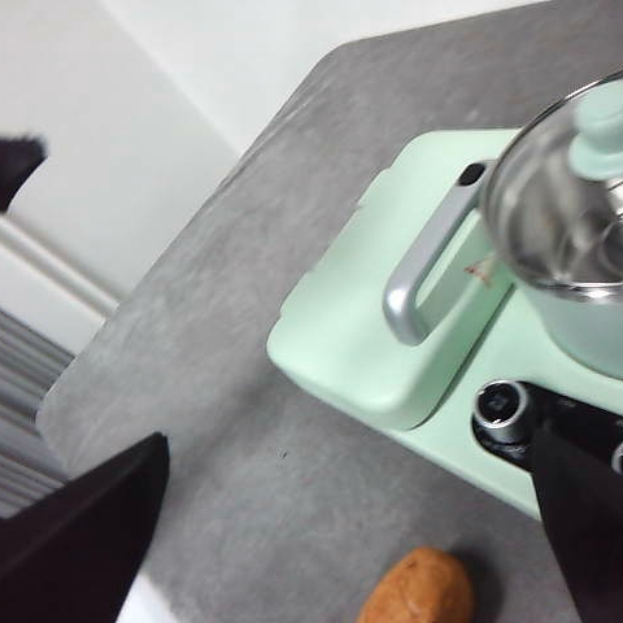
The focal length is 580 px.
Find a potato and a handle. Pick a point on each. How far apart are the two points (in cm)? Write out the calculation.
Potato: at (426, 589), depth ≈ 33.2 cm
Handle: at (406, 323), depth ≈ 37.2 cm
Offset across the image ≈ 14.9 cm
Depth offset = 37.2 - 33.2 = 4.0 cm
Straight-line distance = sqrt(offset across the image^2 + depth offset^2) = sqrt(14.9^2 + 4.0^2) = 15.4 cm
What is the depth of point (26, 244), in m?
1.413
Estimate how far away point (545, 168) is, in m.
0.332
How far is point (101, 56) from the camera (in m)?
1.389
